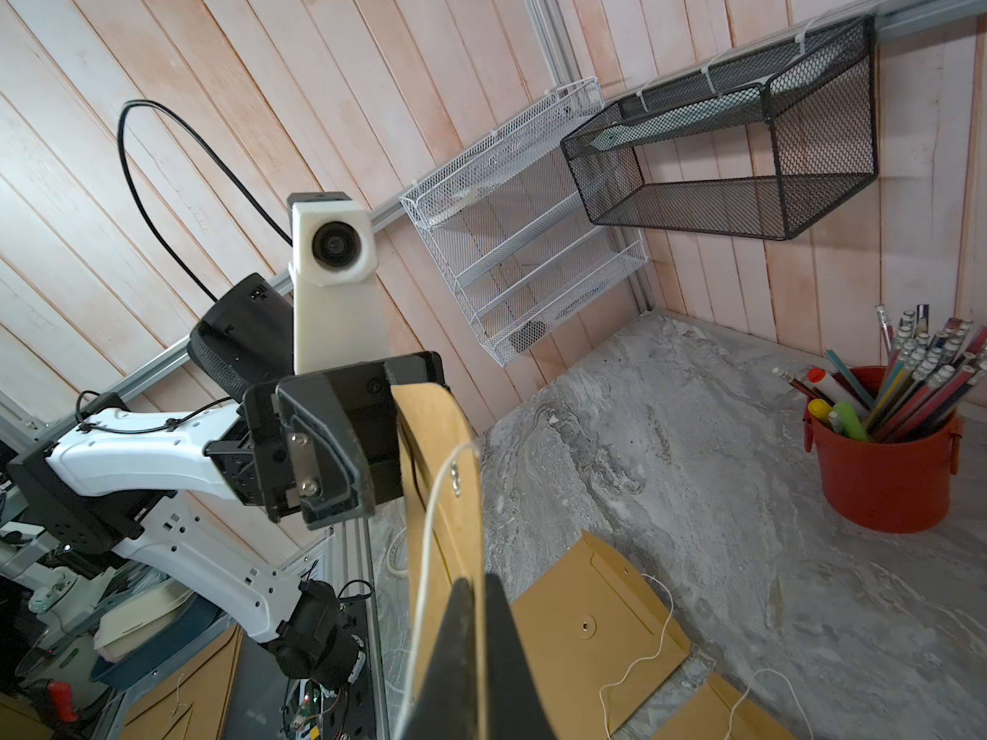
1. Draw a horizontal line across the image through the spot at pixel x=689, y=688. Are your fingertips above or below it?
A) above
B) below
A
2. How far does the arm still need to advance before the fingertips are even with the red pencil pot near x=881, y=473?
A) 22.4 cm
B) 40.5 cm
A
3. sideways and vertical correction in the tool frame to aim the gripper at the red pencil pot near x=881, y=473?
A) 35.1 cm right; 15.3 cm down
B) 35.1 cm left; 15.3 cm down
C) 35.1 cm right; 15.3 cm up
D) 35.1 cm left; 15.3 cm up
A
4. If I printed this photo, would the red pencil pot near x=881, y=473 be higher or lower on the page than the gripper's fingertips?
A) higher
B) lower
A
